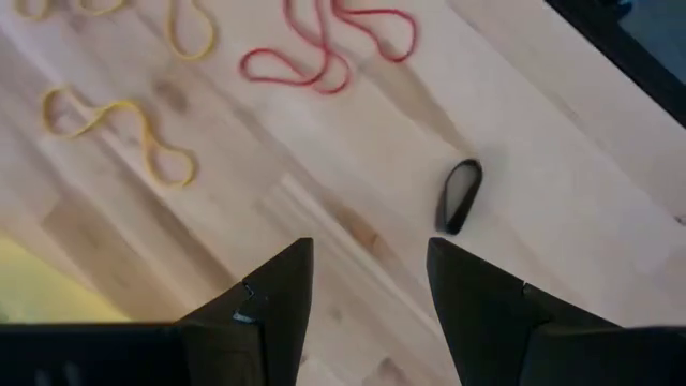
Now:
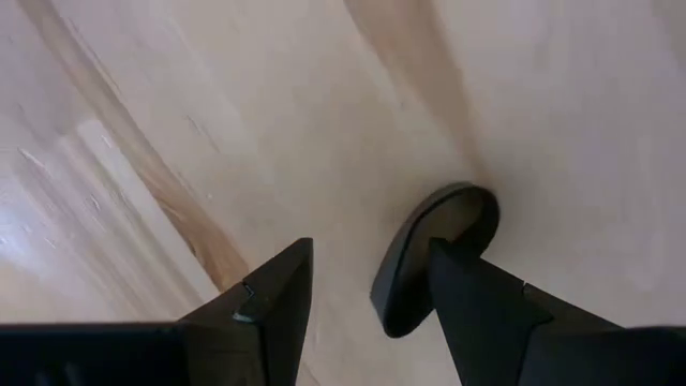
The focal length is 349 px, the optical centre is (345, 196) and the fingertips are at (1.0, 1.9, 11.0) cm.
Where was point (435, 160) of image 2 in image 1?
[445, 150]
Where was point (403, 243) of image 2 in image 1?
[442, 192]
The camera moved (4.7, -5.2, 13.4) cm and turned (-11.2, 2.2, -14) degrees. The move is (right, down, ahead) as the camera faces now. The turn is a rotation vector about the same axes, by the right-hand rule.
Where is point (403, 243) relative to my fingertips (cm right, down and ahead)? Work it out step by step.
Match in image 1: (442, 192)
Lens distortion: small
With the camera's turn undone = (442, 192) rotated by (11.2, -2.2, 14) degrees = (436, 146)
Parallax in y = 146 − 243 = -97 px
Pixels from centre = 146 − 196 = -50 px
Depth = (focal length × move down − pixels from centre × move ahead) / parallax = (349 × (-5.2) − (-50) × 13.4) / (-97) = (-1814.8 − (-670)) / (-97) = -1144.8 / (-97) = 11.8 cm
Right of the camera = (x − centre x) × depth / focal length = (403 − 345) × 11.8 / 349 = 2.0 cm
Down from the camera = (y − centre y) × depth / focal length = (243 − 196) × 11.8 / 349 = 1.6 cm
Offset = (right, down, depth) − fingertips = (2.0, 1.6, 11.8) − (1.0, 1.9, 11.0) = (1.0, -0.3, 0.8) cm
Would closing now pinch that exact spot? maybe
